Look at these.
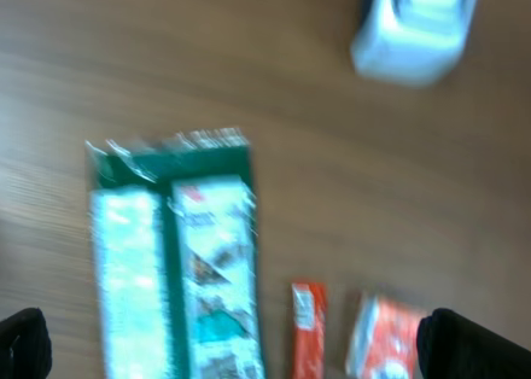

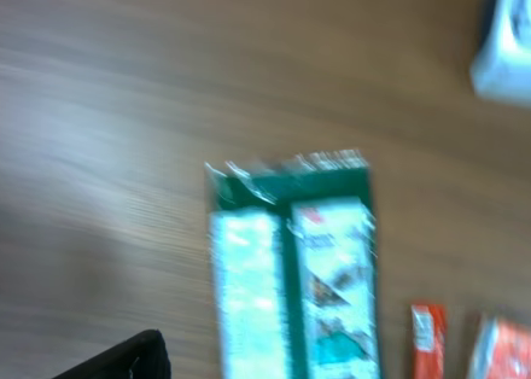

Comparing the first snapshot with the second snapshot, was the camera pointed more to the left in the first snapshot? no
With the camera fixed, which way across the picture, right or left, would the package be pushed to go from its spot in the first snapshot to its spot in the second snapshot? right
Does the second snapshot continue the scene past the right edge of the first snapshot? no
